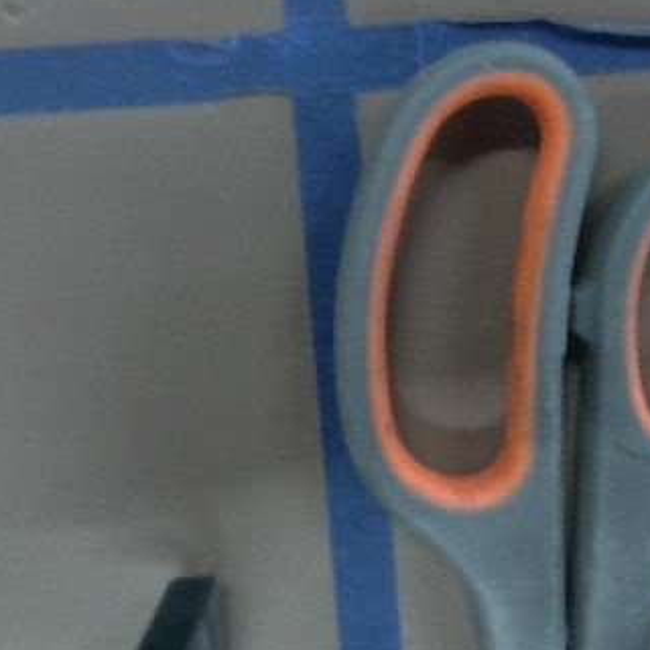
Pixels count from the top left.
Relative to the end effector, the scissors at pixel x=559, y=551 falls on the right.
